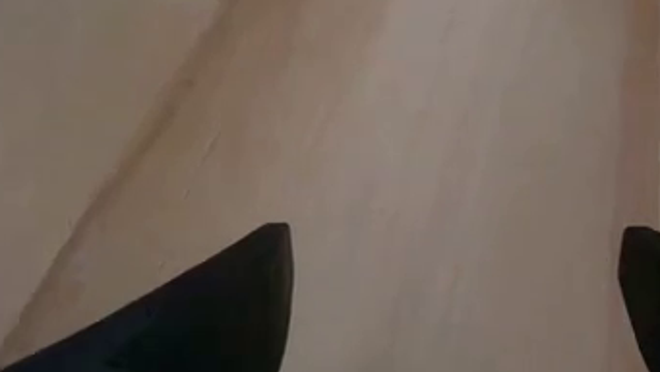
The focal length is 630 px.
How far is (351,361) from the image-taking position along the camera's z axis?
5.52 inches

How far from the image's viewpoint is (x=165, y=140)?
6.25 inches

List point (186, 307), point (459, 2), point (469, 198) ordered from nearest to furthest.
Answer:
point (186, 307) → point (469, 198) → point (459, 2)

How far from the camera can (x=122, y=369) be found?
0.205 ft

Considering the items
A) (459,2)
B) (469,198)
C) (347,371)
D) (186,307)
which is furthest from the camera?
(459,2)

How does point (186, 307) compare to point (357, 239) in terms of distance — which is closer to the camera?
point (186, 307)

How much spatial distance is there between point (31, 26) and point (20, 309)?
75mm

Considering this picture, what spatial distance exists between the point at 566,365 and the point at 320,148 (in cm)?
8.2

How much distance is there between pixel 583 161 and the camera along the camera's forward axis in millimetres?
178

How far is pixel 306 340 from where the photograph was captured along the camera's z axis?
0.141 metres

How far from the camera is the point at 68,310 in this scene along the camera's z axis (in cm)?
13.6

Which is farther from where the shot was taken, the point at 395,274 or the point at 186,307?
the point at 395,274

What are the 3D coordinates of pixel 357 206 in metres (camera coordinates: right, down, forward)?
(0.007, 0.005, 0.159)

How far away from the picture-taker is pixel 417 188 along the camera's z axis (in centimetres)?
16.4

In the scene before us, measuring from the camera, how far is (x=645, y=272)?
0.306 feet

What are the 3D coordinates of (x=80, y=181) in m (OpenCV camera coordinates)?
(-0.056, -0.001, 0.150)

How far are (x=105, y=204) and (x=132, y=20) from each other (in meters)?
0.055

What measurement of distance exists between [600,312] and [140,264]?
11.2 centimetres

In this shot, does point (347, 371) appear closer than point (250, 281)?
No

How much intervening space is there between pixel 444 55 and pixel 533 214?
57 mm

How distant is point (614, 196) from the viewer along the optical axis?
0.174 metres

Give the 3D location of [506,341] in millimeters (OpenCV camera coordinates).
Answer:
(42, 37, 148)

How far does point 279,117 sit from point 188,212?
0.035 metres
